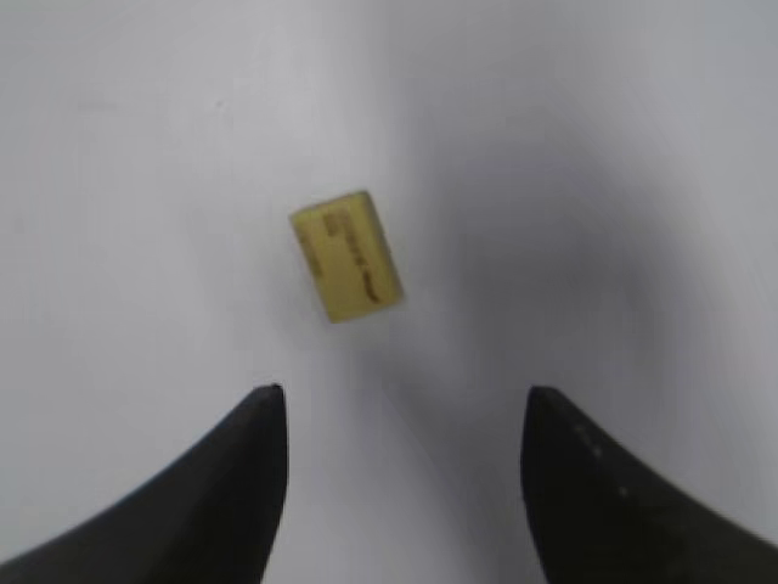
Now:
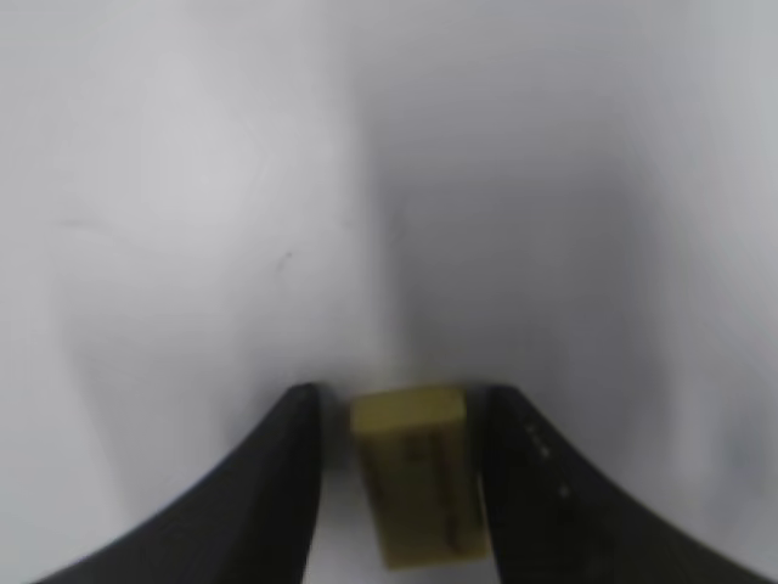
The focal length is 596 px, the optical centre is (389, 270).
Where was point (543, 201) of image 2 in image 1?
[399, 43]
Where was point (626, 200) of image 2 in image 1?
[452, 34]
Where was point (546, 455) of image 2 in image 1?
on the gripper
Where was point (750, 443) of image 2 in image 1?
[579, 200]
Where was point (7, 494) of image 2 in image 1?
[83, 306]
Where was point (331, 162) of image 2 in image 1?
[261, 37]
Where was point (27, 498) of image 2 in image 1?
[96, 308]
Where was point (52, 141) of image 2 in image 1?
[92, 50]
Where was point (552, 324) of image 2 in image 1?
[423, 130]
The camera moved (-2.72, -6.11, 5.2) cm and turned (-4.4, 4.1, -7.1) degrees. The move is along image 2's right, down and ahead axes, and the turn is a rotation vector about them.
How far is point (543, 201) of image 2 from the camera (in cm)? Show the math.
Same point in image 1: (399, 43)
Lens distortion: small
Corrected for the turn = (399, 43) rotated by (4.4, -4.1, 7.1) degrees = (388, -10)
Disparity in y = -10 - 201 = -211 px
Pixels from centre = -10 - 270 = -280 px
Depth = (focal length * move down - pixels from centre * move ahead) / disparity = (596 * (-6.11) - (-280) * 5.2) / (-211) = (-3641.56 - (-1456)) / (-211) = -2185.56 / (-211) = 10.4 cm
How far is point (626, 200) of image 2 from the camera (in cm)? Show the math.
Same point in image 1: (452, 34)
Lens distortion: small
Corrected for the turn = (452, 34) rotated by (4.4, -4.1, 7.1) degrees = (443, -11)
Disparity in y = -11 - 200 = -211 px
Pixels from centre = -11 - 270 = -281 px
Depth = (focal length * move down - pixels from centre * move ahead) / disparity = (596 * (-6.11) - (-281) * 5.2) / (-211) = (-3641.56 - (-1461.2)) / (-211) = -2180.36 / (-211) = 10.3 cm
